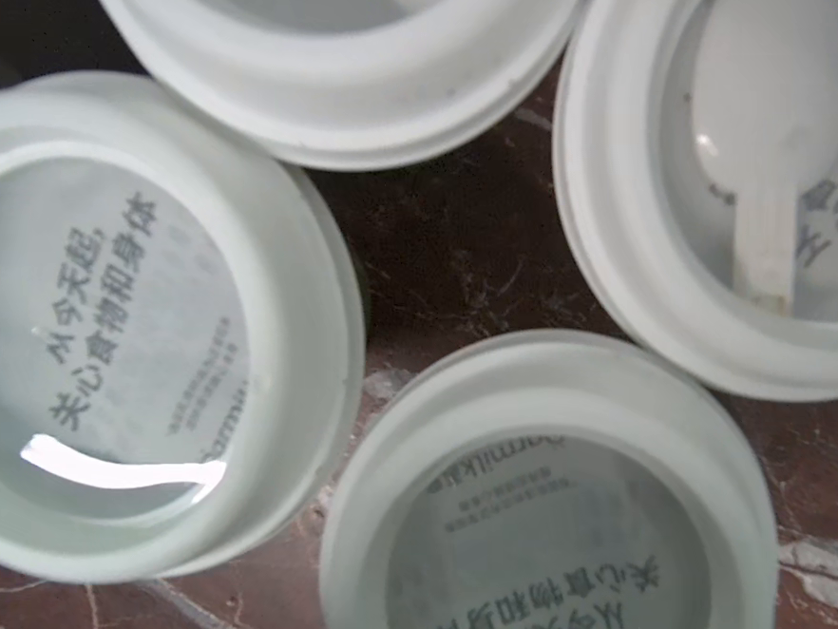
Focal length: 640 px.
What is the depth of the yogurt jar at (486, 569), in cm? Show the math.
Physical size ≈ 6.7 cm
Edge pixels: (321, 550), (774, 602)
Size in the image = √((774 − 321)² + (602 − 550)²) = 456 px
Depth = focal length × physical size ÷ size in the image = 640 × 6.7 ÷ 456 = 9.4 cm
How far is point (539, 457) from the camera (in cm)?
9.9
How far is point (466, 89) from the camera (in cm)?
8.5
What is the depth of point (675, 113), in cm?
8.4
